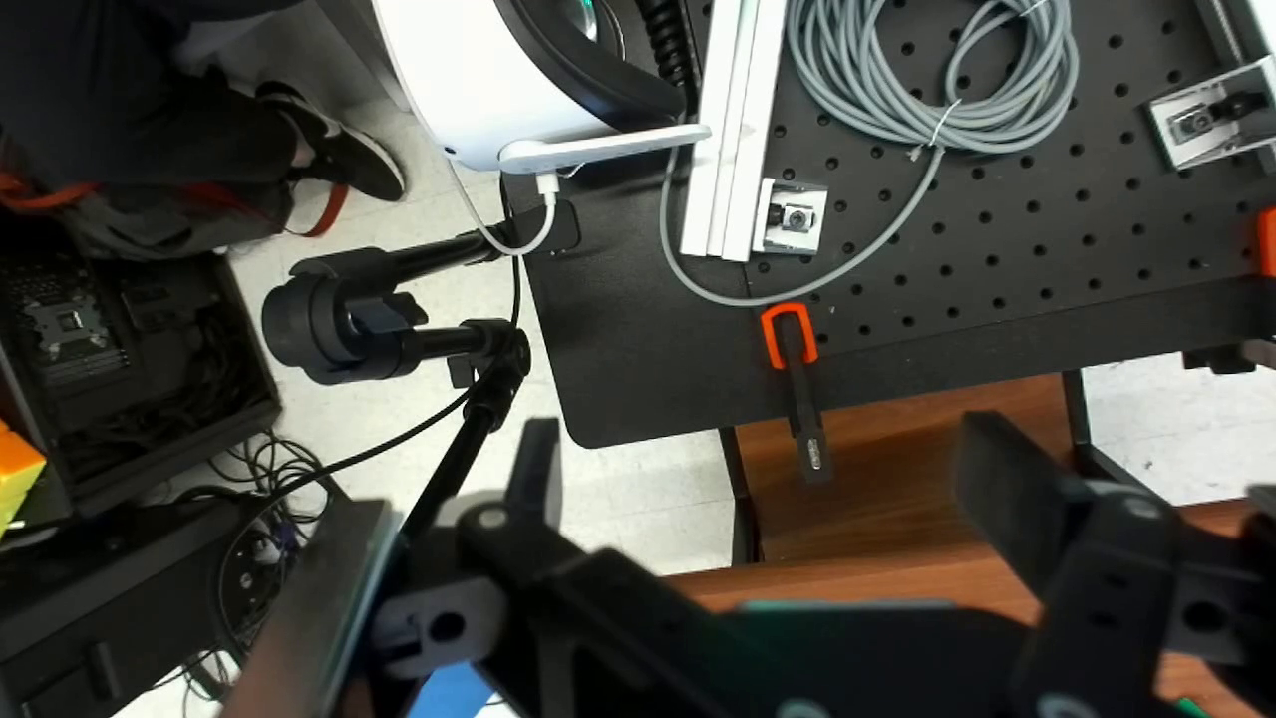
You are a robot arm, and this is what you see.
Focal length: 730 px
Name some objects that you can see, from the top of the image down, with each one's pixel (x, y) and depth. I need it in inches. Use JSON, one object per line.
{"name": "coiled gray cable", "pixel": [834, 48], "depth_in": 15.9}
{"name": "white VR headset", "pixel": [506, 86], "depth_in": 12.3}
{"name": "black sneaker", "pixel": [344, 155], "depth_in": 45.2}
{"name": "silver metal bracket", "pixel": [789, 218], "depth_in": 17.2}
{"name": "black tripod stand", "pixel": [342, 317], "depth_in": 10.5}
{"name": "orange and black clamp", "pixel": [791, 343], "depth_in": 17.6}
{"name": "black computer case", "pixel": [127, 377], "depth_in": 43.1}

